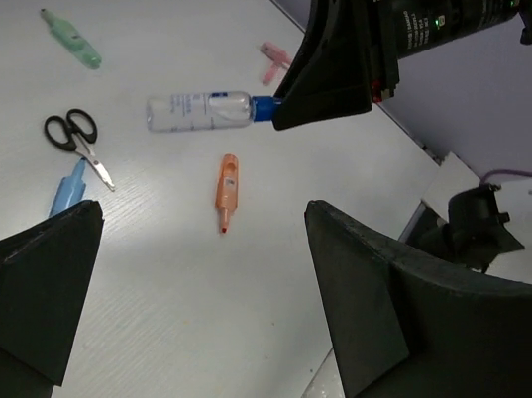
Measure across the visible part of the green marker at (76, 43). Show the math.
Actual span ≈ 12.0 cm
Endpoints: (41, 8), (99, 67)
Span in the image = √((99 - 41)² + (67 - 8)²) = 83 px
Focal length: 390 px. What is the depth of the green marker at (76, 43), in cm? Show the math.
Depth = focal length · actual span / span in the image = 390 · 12.0 / 83 = 56.4 cm
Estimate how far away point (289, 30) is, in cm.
77.9
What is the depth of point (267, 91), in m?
0.647
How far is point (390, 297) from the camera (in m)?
0.079
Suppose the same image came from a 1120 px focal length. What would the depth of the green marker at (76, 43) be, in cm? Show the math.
Depth = focal length · actual span / span in the image = 1120 · 12.0 / 83 = 161.9 cm
